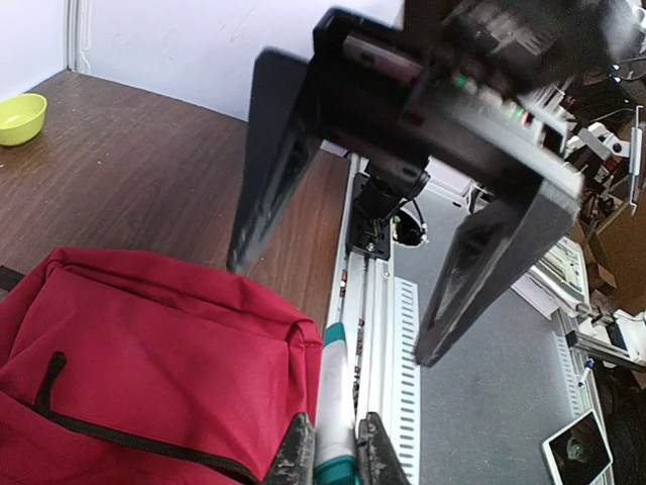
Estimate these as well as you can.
Please identify which of the point at <166, 347> and the point at <285, 22> is nearest the camera.
the point at <166, 347>
How far apart are the point at <166, 347> and the point at <374, 13> in real space, point to point? Round it. Say it as you would aloud.
sixty-one centimetres
What depth would a depth sensor at the camera report for the point at <374, 13>? Round it. Say it as you would aloud.
fifty-one centimetres
